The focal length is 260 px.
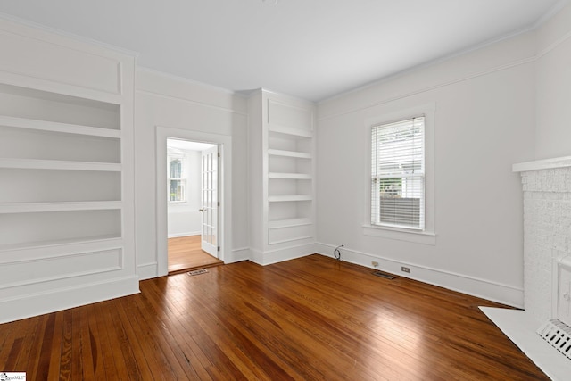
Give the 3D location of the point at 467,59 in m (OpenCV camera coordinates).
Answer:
(2.24, -1.62, 3.26)

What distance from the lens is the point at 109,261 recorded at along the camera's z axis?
3.20m

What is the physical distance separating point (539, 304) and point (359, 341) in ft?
5.99

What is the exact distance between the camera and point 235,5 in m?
2.49

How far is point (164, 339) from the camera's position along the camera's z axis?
7.59 ft

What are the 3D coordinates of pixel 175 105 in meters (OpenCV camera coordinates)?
(-1.69, -1.30, 4.05)

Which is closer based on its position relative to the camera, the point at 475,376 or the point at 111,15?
the point at 475,376

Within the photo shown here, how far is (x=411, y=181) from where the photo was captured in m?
3.87

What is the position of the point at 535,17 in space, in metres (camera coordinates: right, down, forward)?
(2.51, -1.73, 2.65)

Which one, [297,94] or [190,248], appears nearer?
[297,94]

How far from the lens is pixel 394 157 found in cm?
408

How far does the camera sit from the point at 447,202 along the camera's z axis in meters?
3.46

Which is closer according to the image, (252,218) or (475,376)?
(475,376)

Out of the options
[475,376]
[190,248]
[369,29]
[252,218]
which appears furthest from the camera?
[190,248]

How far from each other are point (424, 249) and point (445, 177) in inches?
40.7

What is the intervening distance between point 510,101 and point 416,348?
2.81 m

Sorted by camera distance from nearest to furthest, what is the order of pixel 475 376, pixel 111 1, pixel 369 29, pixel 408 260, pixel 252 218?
pixel 475 376
pixel 111 1
pixel 369 29
pixel 408 260
pixel 252 218

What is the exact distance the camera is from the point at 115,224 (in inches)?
138

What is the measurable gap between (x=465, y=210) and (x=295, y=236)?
277 cm

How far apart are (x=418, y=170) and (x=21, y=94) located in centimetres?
496

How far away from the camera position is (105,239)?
3.16m

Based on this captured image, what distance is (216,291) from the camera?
11.1 feet

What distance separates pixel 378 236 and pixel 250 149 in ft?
8.81
